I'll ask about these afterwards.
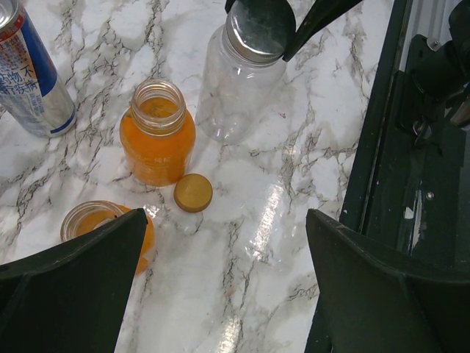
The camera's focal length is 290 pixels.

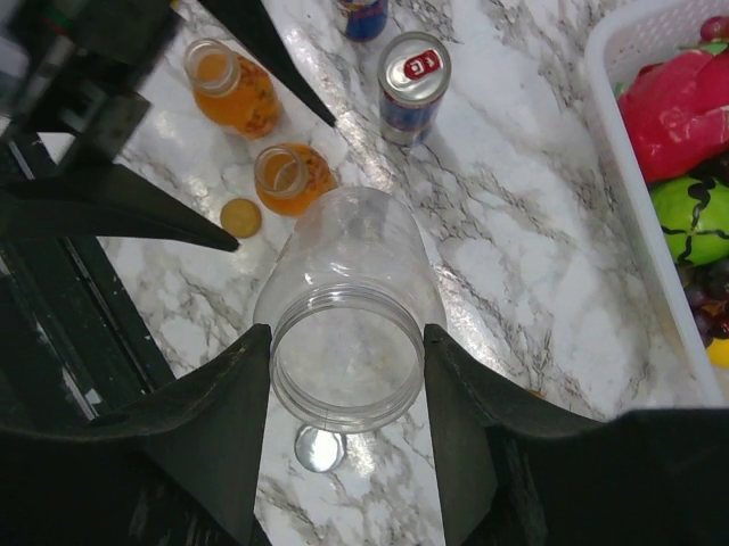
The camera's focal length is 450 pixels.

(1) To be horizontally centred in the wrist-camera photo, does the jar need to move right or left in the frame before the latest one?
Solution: right
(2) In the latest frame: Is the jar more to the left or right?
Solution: left
